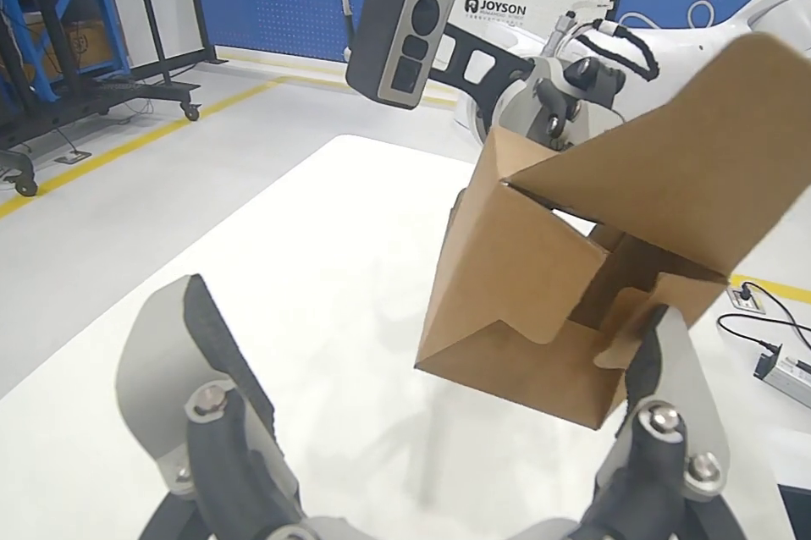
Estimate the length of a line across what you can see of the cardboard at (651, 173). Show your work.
True size ≈ 13.2 cm
Endpoints: (446, 377), (783, 44)
Size in pixels = √((783 - 446)² + (377 - 44)²) = 474 px
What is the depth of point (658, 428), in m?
0.080
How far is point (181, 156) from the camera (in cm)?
191.0
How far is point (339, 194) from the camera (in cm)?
56.6
